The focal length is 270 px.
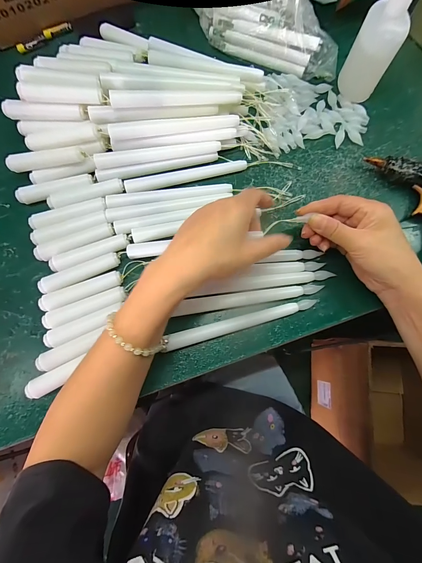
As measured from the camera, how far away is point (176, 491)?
0.866 ft

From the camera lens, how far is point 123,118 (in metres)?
0.310

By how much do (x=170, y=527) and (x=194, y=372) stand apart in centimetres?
12.5

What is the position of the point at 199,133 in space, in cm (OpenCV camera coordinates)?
(-1.4, -17.6, 31.9)

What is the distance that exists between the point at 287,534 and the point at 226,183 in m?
0.351

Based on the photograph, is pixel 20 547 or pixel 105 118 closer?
pixel 20 547

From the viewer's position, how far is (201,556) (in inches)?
8.18

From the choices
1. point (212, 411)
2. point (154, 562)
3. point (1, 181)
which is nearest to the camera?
point (154, 562)

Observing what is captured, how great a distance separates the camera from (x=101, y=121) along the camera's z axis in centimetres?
30.8

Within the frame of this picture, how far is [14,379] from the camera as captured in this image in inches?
11.58

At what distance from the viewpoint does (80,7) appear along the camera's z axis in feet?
1.213

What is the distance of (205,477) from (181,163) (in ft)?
1.181

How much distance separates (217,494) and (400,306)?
26.5 cm

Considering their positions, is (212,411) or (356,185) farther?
(212,411)

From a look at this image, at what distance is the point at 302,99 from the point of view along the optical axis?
0.350 metres

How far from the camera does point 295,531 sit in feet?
0.756

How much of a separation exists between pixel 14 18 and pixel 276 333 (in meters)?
0.521

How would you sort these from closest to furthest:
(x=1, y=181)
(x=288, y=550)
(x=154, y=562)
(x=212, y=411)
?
(x=154, y=562)
(x=288, y=550)
(x=1, y=181)
(x=212, y=411)

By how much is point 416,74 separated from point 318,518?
1.749ft

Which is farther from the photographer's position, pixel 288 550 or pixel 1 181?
pixel 1 181

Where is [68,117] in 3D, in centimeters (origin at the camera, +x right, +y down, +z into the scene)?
(-17.4, -20.0, 32.7)

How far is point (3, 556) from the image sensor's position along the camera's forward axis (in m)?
0.166

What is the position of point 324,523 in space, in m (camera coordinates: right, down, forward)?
(0.098, 0.210, 0.232)
